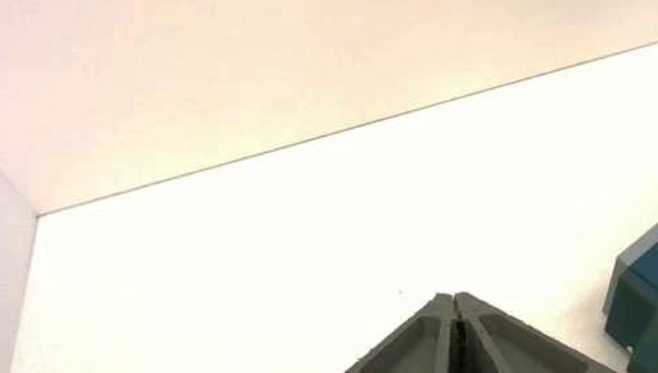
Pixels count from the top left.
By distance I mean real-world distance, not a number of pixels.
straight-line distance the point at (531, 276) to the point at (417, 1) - 27.3 cm.
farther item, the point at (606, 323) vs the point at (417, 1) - The point at (417, 1).
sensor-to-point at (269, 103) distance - 57.3 cm.
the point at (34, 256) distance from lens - 56.4 cm.
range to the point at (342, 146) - 55.7 cm.
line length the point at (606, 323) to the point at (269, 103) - 36.5 cm.
